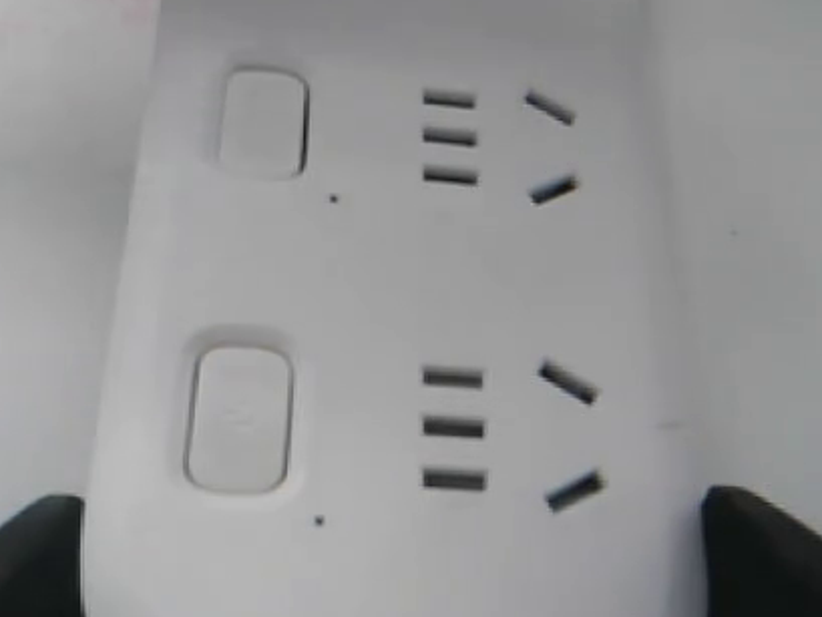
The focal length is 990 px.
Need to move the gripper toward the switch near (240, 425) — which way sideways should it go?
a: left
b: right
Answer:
a
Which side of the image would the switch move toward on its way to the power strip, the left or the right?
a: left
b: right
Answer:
b
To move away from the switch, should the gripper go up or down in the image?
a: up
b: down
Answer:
b
